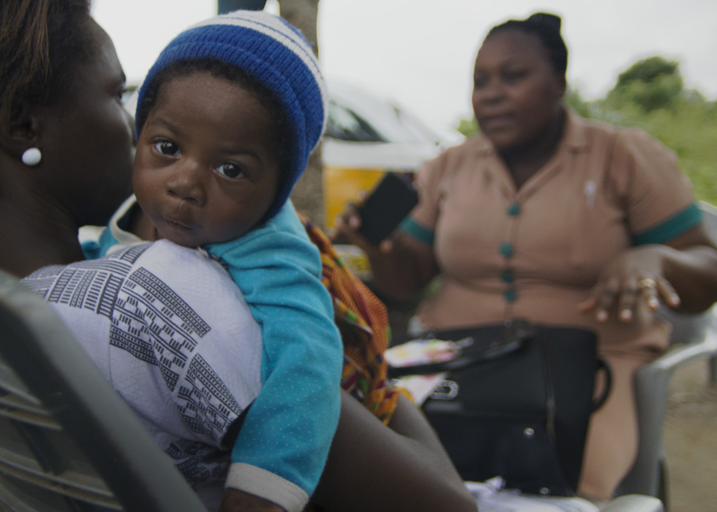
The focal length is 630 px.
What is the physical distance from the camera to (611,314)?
94.3 inches

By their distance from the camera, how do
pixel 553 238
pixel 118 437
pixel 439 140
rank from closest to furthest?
pixel 118 437 < pixel 553 238 < pixel 439 140

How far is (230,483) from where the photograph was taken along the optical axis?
79cm

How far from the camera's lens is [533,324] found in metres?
2.26

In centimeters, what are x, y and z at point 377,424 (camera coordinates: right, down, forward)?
(3, 25, 93)

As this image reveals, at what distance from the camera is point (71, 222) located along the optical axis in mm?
1096

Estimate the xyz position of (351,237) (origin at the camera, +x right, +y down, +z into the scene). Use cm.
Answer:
(-3, -7, 250)

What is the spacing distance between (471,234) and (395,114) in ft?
15.3

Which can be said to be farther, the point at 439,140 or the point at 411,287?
the point at 439,140

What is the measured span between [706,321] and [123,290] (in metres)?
3.59

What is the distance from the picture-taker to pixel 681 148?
38.5 ft

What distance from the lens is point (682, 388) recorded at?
4.96m

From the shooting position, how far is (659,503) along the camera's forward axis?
43.9 inches

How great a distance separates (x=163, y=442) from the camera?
2.75 ft

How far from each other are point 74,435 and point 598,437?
2.04 meters

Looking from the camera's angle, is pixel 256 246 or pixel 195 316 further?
pixel 256 246

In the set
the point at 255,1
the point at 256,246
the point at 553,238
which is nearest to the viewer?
the point at 256,246

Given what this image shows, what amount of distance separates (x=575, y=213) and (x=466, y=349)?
2.50ft

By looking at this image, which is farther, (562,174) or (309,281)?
(562,174)

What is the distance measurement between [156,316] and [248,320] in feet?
0.40

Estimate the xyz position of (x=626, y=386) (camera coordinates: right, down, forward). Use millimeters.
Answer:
(962, 471, 2297)

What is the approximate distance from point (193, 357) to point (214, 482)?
0.26 m

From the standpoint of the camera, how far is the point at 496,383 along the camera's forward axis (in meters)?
1.96
